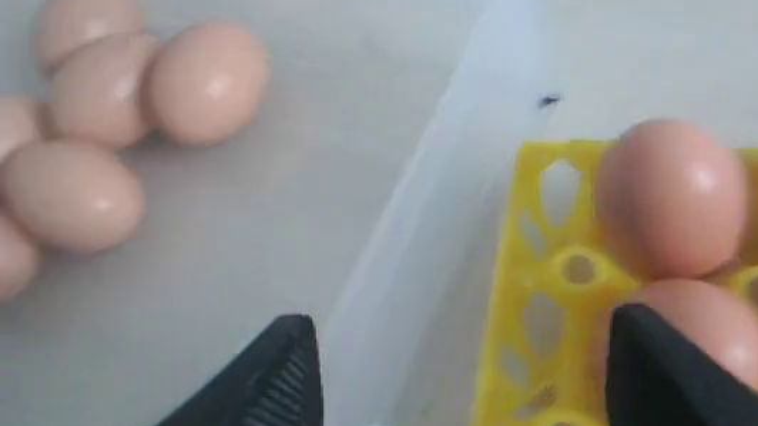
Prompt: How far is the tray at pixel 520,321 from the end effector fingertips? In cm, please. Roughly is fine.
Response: 8 cm

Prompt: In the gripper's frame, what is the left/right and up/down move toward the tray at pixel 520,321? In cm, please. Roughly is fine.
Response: right by 2 cm, down by 4 cm

